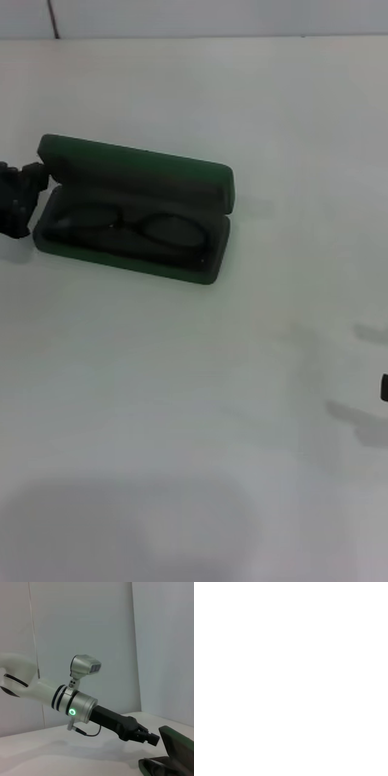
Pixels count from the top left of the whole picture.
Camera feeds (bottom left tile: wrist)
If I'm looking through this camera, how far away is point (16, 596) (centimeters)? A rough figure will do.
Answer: approximately 75 centimeters
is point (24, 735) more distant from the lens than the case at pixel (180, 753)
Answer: yes
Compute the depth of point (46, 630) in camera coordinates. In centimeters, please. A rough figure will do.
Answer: approximately 80 centimeters
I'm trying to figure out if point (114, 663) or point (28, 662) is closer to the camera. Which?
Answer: point (28, 662)
